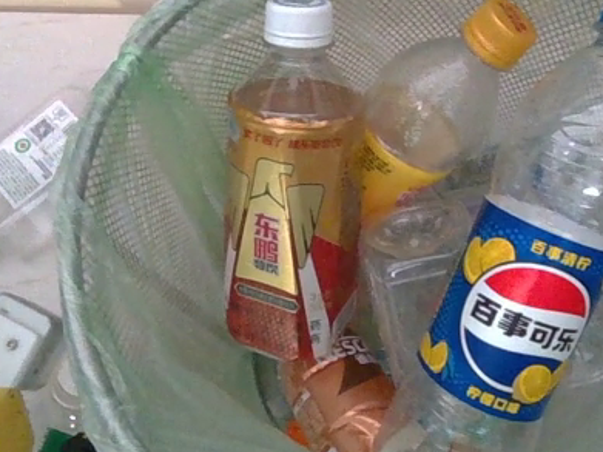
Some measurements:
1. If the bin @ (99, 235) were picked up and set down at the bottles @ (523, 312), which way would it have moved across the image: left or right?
right
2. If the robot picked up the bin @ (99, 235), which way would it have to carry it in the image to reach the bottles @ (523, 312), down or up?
down
